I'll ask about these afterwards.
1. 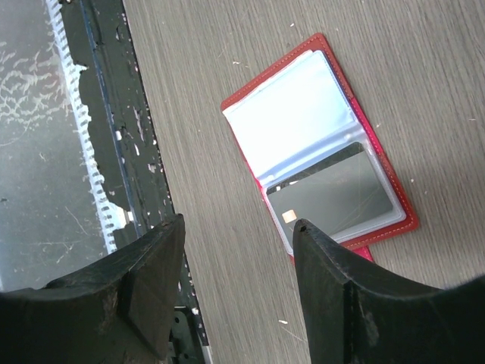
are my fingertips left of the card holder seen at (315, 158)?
yes
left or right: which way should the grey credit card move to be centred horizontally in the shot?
left
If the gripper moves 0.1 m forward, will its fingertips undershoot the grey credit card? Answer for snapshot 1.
no
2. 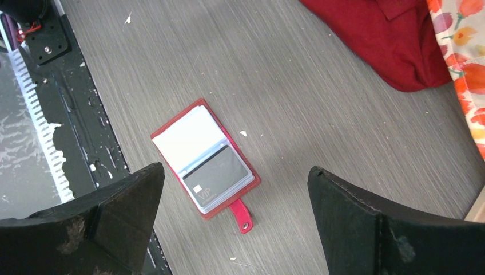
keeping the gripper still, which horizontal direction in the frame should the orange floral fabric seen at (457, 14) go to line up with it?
left
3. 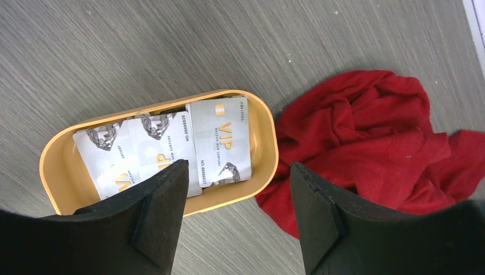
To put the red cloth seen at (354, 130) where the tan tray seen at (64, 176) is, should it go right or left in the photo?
left
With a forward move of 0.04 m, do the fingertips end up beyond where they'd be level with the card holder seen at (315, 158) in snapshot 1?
no
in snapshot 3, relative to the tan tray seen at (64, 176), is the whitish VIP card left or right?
right
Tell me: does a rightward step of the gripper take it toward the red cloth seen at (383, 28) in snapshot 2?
yes
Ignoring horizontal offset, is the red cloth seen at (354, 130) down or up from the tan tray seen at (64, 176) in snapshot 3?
up
